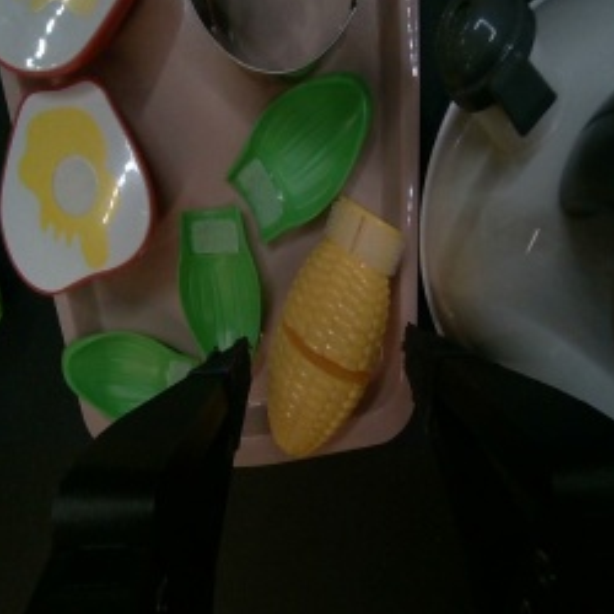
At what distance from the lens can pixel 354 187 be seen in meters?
0.144

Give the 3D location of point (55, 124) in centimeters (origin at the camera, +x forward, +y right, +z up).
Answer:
(12.4, -8.2, 4.5)

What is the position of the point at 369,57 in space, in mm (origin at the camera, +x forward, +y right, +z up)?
(135, 22, 66)

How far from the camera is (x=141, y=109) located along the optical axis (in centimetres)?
14.3

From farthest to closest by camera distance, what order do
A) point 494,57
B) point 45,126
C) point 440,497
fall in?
point 440,497 > point 45,126 > point 494,57

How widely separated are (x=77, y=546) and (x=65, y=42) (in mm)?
111

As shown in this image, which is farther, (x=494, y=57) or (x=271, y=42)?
(x=271, y=42)

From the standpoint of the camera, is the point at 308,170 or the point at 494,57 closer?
the point at 494,57

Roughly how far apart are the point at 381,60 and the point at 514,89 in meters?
0.060

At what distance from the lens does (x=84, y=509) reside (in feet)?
0.231

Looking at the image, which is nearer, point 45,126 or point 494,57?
point 494,57

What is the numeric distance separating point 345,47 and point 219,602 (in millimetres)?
204

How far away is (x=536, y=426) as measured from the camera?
79 millimetres

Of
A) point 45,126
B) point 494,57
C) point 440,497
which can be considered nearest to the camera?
point 494,57

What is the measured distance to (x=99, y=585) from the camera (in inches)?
2.65

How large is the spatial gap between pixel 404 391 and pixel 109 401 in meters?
0.120

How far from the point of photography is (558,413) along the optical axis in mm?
82

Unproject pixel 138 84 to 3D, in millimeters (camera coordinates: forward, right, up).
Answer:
(141, -62, 61)

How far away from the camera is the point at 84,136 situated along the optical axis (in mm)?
125

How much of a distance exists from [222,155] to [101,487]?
0.099 meters

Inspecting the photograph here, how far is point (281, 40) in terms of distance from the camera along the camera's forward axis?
0.135 meters

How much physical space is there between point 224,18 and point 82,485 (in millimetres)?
120

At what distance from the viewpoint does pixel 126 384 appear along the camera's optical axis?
15.5 cm
